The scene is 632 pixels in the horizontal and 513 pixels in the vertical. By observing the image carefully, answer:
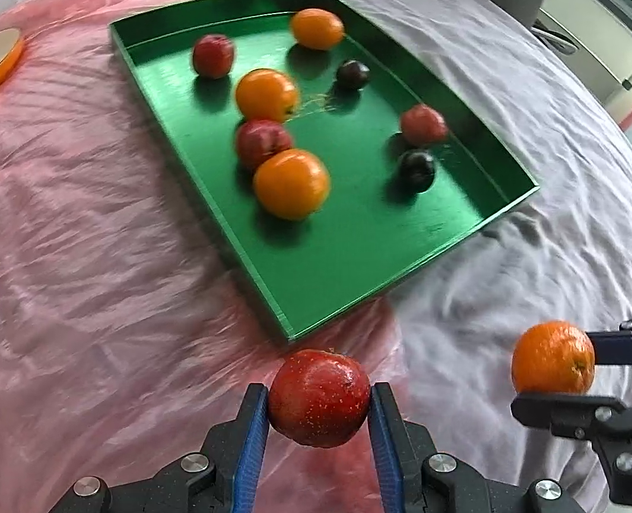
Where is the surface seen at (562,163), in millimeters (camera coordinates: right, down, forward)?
(241, -99, 292)

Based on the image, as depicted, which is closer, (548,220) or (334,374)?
(334,374)

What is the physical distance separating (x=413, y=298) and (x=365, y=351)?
1.84 inches

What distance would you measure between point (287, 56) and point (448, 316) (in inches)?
9.65

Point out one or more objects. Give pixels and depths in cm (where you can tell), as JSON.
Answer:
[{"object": "pink plastic sheet", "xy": [17, 286], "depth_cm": 15.6}, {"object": "red apple", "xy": [320, 397], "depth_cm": 10.1}, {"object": "tray", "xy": [373, 280]}]

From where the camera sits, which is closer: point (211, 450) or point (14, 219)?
point (211, 450)

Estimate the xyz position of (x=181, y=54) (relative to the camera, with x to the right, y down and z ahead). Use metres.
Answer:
(-0.112, -0.174, 0.260)

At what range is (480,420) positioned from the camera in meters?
0.173

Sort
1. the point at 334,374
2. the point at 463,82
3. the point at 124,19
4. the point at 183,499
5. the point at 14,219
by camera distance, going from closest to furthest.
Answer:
the point at 183,499, the point at 334,374, the point at 14,219, the point at 124,19, the point at 463,82

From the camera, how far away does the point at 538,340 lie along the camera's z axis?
0.139m

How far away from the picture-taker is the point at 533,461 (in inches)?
6.63

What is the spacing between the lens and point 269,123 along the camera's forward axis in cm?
20.2

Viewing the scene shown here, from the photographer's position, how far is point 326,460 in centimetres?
15.1

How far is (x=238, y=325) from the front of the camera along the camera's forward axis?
17.6 cm

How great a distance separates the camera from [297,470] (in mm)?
147

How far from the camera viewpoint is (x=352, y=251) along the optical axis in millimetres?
208

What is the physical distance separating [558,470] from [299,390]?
20.3 centimetres

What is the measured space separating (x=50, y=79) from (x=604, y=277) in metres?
0.502
